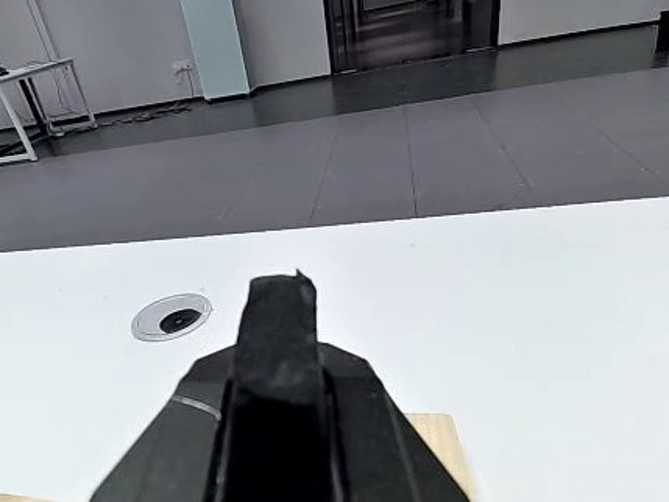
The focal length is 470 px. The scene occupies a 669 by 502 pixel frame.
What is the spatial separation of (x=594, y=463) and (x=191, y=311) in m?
0.229

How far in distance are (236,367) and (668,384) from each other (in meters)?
0.216

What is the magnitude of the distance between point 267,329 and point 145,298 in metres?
0.273

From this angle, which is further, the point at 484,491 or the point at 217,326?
the point at 217,326

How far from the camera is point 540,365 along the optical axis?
8.91 inches

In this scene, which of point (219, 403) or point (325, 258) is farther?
point (325, 258)

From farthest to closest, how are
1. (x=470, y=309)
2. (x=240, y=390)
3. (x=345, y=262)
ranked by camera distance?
1. (x=345, y=262)
2. (x=470, y=309)
3. (x=240, y=390)

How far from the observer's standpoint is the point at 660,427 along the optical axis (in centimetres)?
19.1

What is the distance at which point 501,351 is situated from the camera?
0.238 metres

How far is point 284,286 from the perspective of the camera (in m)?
0.091

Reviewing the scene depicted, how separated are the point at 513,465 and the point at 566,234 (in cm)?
19.4

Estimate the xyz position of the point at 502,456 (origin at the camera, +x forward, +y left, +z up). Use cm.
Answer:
(18.3, -6.5, -8.0)

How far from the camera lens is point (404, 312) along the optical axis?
274 millimetres

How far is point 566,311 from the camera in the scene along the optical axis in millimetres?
261

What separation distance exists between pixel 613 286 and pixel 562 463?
0.132m

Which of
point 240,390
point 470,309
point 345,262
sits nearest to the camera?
point 240,390

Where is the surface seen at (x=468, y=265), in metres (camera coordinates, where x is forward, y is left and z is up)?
(0.310, -0.084, -0.011)

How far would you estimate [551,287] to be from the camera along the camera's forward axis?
28.1 cm

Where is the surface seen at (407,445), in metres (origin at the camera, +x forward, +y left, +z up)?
(0.064, -0.010, -0.027)

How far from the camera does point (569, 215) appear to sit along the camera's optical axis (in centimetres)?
35.2

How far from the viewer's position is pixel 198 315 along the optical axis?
29.2cm

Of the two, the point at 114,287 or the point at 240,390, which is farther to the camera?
the point at 114,287

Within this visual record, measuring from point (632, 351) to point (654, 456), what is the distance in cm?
6.1
